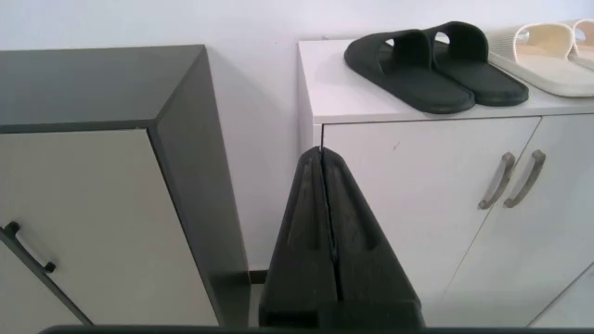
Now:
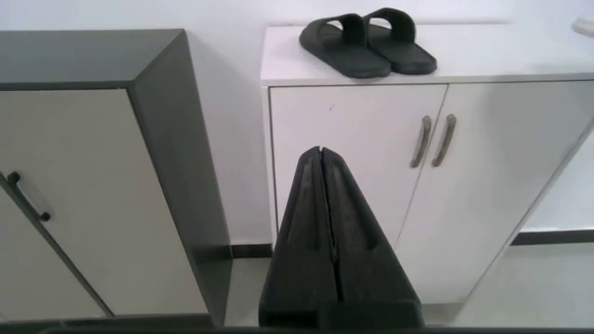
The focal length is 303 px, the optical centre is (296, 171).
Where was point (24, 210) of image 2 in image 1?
[26, 261]
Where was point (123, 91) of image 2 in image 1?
[143, 131]
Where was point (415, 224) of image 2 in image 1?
[473, 265]
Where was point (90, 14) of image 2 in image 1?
[98, 31]
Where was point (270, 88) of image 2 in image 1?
[324, 126]
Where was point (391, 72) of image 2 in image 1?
[474, 105]
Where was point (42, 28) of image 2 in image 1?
[44, 48]
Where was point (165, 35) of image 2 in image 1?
[184, 55]
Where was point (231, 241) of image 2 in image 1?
[249, 267]
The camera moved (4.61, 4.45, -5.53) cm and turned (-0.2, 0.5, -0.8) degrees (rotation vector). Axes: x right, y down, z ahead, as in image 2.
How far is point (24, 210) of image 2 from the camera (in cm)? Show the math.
Same point in image 1: (26, 261)
Lens distortion: small
Without the rotation = (26, 261) rotated by (0.2, -0.5, 0.8) degrees = (20, 257)
Shift in y = 257 - 210 = 47 px
Pixels from centre = 257 - 171 = 86 px
Depth = (focal length · move down - pixels from centre · move ahead) / shift = (303 · 4.45 - 86 · (-5.53)) / 47 = (1348.35 - (-475.58)) / 47 = 1823.93 / 47 = 38.8 cm
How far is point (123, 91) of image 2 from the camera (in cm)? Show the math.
Same point in image 1: (143, 131)
Lens distortion: small
Without the rotation = (143, 131) rotated by (0.2, -0.5, 0.8) degrees = (140, 128)
Shift in y = 128 - 91 = 37 px
Pixels from centre = 128 - 171 = -43 px
Depth = (focal length · move down - pixels from centre · move ahead) / shift = (303 · 4.45 - (-43) · (-5.53)) / 37 = (1348.35 - 237.79) / 37 = 1110.56 / 37 = 30.0 cm
